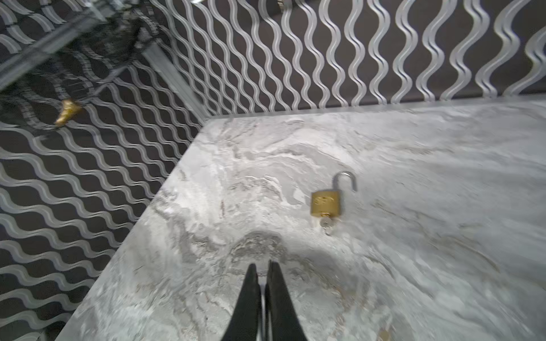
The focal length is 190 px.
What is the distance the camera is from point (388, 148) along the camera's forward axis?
13.85 inches

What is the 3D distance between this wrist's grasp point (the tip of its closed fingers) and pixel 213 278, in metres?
0.32

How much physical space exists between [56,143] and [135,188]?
216 millimetres

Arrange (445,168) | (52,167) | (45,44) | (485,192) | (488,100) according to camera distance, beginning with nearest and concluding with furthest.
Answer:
(485,192), (445,168), (488,100), (45,44), (52,167)

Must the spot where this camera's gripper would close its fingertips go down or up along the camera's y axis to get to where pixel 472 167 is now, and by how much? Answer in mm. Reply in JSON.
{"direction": "up", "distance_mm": 48}

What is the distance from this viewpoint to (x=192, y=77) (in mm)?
663

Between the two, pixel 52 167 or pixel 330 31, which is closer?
pixel 330 31

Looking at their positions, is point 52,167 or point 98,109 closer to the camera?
point 52,167

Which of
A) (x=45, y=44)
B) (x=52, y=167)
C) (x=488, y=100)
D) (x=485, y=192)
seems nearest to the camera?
(x=485, y=192)

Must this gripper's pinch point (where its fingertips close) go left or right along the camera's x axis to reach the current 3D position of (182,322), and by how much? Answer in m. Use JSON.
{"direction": "left", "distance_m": 0.141}

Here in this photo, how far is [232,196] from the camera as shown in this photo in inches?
18.00

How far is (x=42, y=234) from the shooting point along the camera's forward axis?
0.46m

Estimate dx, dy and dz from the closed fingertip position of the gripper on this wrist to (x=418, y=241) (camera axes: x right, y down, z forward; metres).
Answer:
(0.211, 0.047, 0.164)

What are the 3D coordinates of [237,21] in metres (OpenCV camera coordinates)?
(-0.061, -0.319, 0.452)

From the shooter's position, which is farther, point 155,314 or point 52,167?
point 52,167

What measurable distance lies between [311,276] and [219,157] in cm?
39.2

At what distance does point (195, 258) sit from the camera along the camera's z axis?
0.40m

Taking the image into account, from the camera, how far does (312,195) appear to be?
351 millimetres

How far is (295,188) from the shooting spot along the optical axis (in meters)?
0.39

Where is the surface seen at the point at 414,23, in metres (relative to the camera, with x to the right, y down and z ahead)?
(0.253, -0.223, 0.319)

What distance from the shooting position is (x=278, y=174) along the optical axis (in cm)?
43.3

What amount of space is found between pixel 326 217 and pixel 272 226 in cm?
10.3

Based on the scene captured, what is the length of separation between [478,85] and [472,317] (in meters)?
0.36

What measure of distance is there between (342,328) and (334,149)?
0.932 ft

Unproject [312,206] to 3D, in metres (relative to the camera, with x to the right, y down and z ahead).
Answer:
(0.086, 0.068, 0.339)

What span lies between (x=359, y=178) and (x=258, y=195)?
205mm

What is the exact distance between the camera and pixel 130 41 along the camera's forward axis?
49.0 centimetres
